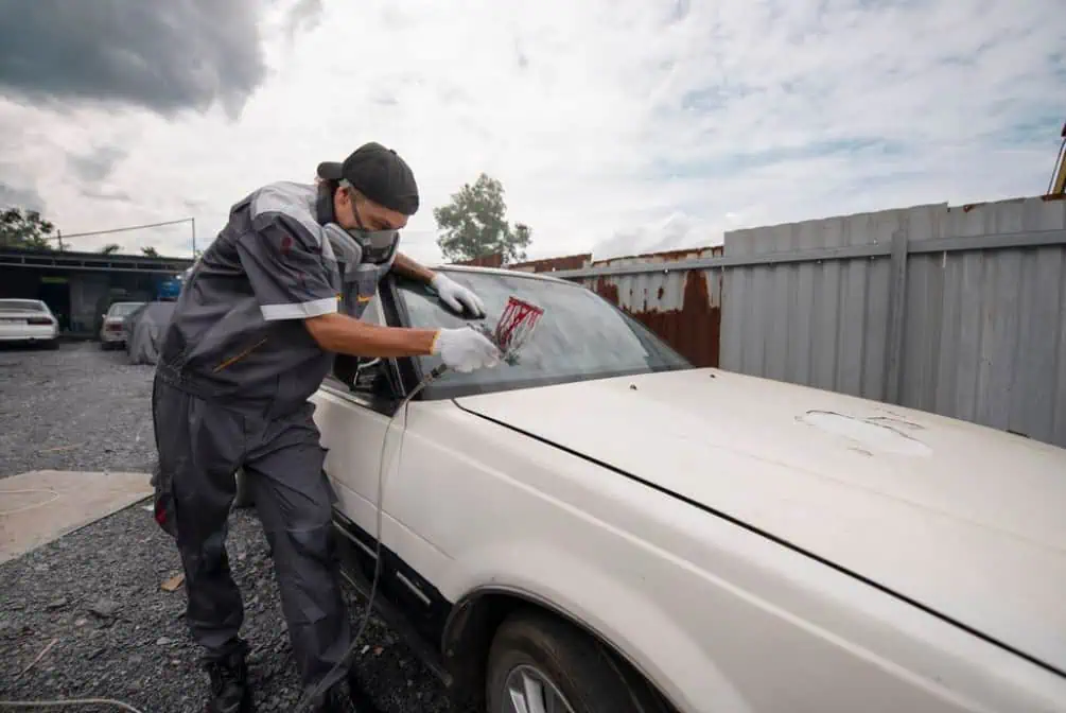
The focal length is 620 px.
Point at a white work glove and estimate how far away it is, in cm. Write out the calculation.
Pixel: (465, 349)
Edges: (433, 342), (502, 358)
Size in the image = √((502 - 433)² + (358 - 342)²) = 71 px
Physical size ≈ 19.3 cm
Distance = focal length × physical size / size in the image = 620 × 19.3 / 71 = 168.5 cm
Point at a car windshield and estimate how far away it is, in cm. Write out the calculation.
Pixel: (555, 335)
Edges: (409, 318), (691, 366)
Size in the image = √((691 - 409)² + (366 - 318)²) = 286 px
Physical size ≈ 99.6 cm
Distance = focal length × physical size / size in the image = 620 × 99.6 / 286 = 215.9 cm
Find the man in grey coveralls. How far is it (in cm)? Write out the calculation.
Pixel: (263, 399)
Edges: (216, 710), (332, 164)
Size in the image = √((332 - 216)² + (710 - 164)²) = 558 px
Physical size ≈ 157.8 cm
Distance = focal length × physical size / size in the image = 620 × 157.8 / 558 = 175.3 cm
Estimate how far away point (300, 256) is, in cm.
165.5
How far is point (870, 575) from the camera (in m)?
1.05
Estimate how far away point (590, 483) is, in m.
1.29
